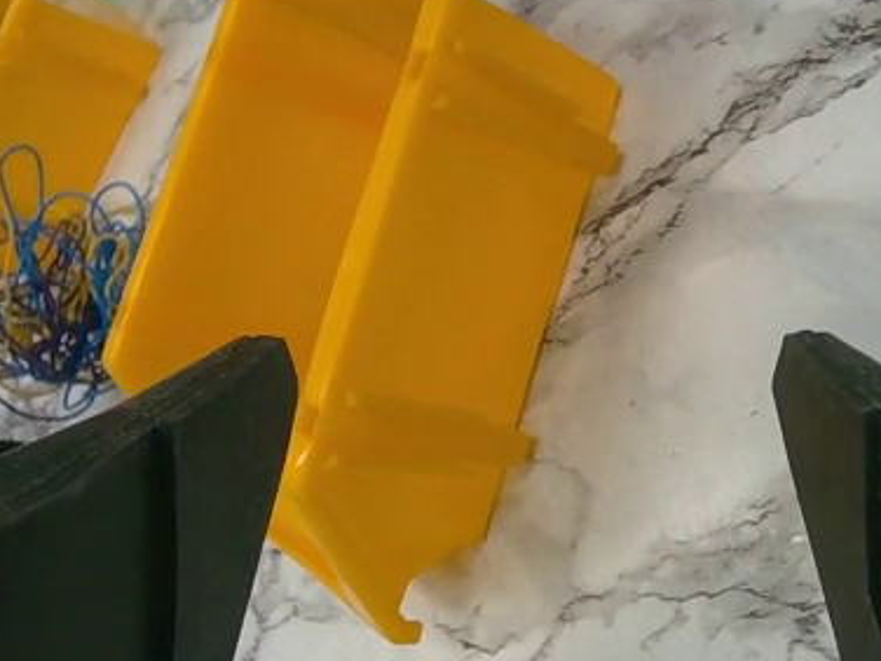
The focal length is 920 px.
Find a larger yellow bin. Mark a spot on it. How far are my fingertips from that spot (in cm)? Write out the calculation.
Where the fingertips would meet: pixel (530, 356), depth ≈ 14.9 cm
Larger yellow bin: pixel (392, 148), depth ≈ 22.1 cm
Ahead = object depth − fingertip depth = 22.1 − 14.9 = 7.2 cm
Right of the fingertips ≈ -3.6 cm
Down from the fingertips ≈ -4.0 cm
Straight-line distance = √(ahead² + right² + down²) = √(7.2² + (-3.6)² + (-4.0)²) = 9.0 cm
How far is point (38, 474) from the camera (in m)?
0.088
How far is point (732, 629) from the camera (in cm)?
21.7
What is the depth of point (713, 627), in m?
0.220
